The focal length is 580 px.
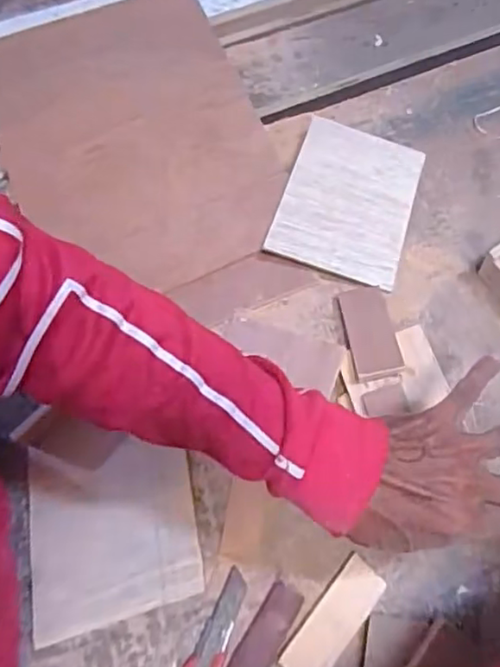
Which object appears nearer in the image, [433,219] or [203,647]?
[203,647]

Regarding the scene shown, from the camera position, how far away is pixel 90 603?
1.674 ft

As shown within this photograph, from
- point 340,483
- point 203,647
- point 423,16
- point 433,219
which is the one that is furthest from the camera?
point 423,16

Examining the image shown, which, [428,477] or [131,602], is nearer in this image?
[428,477]

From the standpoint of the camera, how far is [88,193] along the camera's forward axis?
1.951 feet

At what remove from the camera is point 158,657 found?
1.641 feet

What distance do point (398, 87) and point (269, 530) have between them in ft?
1.559

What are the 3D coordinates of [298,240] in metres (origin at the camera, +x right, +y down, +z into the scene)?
(0.048, -0.092, 0.557)

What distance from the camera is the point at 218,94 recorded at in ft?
1.983

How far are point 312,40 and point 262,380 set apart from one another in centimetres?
47.7

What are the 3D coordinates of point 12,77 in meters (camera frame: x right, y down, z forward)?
(-0.251, -0.276, 0.624)

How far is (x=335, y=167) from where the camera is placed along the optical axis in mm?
580

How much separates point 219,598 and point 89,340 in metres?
0.260

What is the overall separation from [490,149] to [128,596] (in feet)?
1.724

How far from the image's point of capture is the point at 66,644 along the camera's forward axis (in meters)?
0.511

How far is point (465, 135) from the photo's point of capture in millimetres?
596

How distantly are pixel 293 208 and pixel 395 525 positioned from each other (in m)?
0.312

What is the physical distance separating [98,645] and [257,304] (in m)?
0.278

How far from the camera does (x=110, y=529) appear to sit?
1.737ft

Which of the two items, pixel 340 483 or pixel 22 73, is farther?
pixel 22 73

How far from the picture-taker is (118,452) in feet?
1.784

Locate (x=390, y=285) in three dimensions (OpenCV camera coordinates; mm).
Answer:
(137, -48, 551)

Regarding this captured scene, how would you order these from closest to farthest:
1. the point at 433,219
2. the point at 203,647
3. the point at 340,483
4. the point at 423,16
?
1. the point at 340,483
2. the point at 203,647
3. the point at 433,219
4. the point at 423,16
